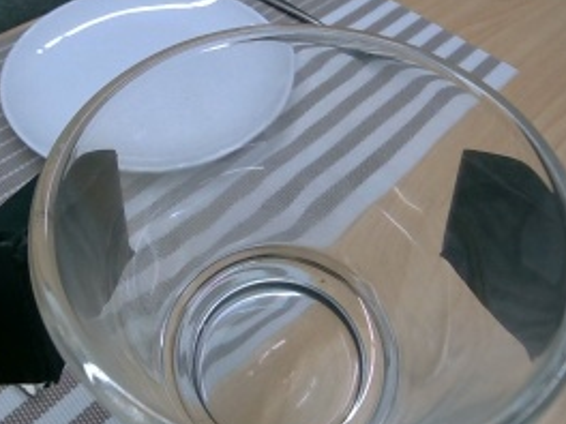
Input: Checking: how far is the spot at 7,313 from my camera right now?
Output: 2.9 in, roughly.
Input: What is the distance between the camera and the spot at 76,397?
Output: Maybe 8.7 in.
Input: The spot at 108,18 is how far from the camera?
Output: Maybe 14.1 in.
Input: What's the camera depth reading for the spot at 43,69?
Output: It's 12.8 in away.
